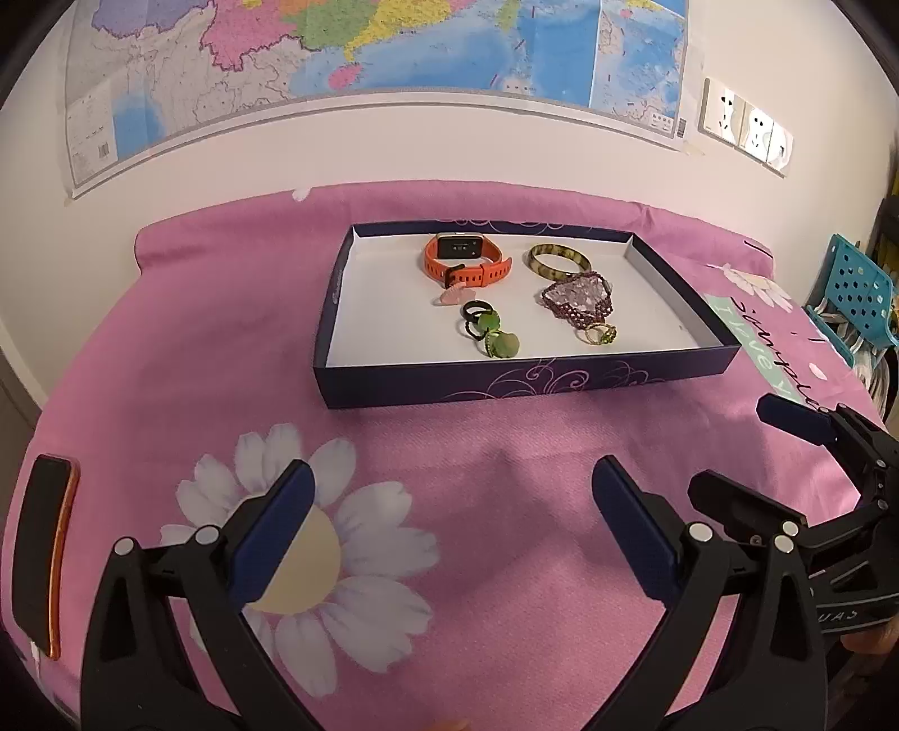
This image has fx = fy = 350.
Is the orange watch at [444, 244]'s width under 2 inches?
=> Nope
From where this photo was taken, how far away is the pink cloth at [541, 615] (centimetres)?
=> 11 centimetres
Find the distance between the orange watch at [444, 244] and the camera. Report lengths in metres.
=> 0.29 metres
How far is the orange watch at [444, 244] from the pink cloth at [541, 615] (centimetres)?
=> 28 centimetres
